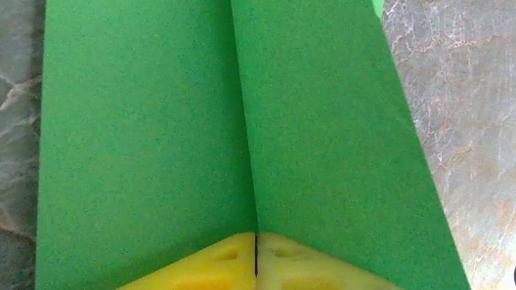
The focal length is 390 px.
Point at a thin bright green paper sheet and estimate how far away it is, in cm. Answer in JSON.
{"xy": [148, 163], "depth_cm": 7.4}
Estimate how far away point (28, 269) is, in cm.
6.9
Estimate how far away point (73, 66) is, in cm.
6.5
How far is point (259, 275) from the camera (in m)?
0.070
